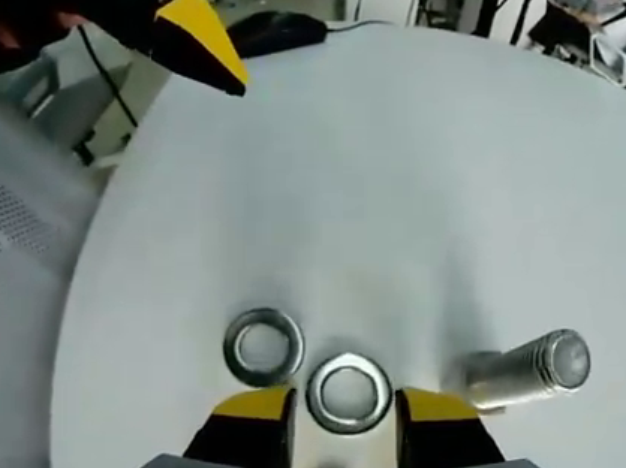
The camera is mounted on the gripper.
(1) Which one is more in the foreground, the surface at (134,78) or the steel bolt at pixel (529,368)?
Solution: steel bolt at pixel (529,368)
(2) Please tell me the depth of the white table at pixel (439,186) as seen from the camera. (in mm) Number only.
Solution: 175
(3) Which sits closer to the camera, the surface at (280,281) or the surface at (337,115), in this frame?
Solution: surface at (280,281)
